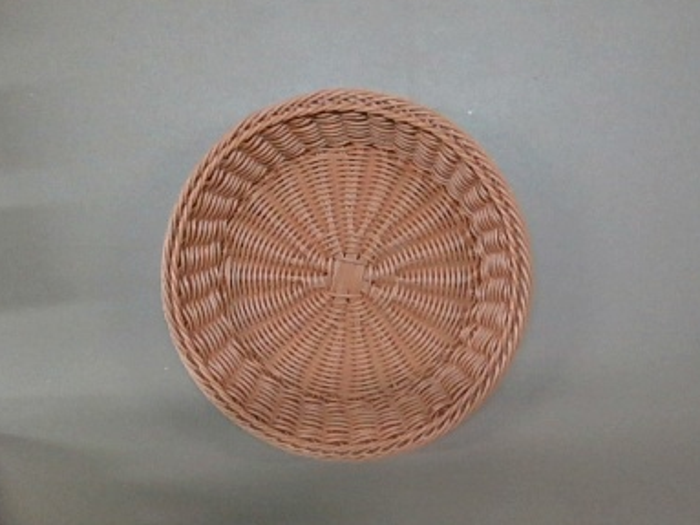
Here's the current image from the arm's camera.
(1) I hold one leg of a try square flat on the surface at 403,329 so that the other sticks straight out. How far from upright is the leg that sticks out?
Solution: ~2 deg
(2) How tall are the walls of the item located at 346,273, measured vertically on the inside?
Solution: ~47 millimetres
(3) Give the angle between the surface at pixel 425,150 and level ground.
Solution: ~59 deg
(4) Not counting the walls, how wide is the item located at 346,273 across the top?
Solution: ~275 millimetres
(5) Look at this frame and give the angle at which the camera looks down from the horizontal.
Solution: ~86 deg
